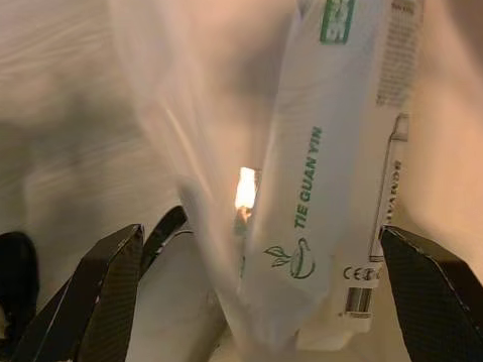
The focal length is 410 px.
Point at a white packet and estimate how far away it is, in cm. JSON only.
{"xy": [338, 130], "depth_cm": 12.2}
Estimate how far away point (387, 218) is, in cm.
12.4
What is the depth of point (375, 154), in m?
0.12
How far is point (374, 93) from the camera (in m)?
0.12
